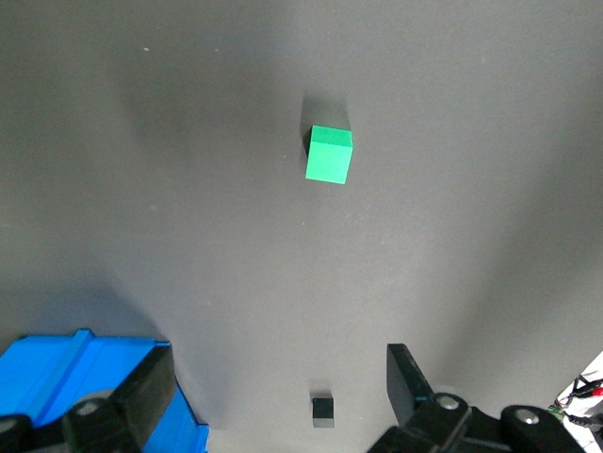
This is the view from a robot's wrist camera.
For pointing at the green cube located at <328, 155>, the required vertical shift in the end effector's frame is up.
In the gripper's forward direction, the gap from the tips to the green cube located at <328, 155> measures 15 centimetres.
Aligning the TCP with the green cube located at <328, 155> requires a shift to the right.
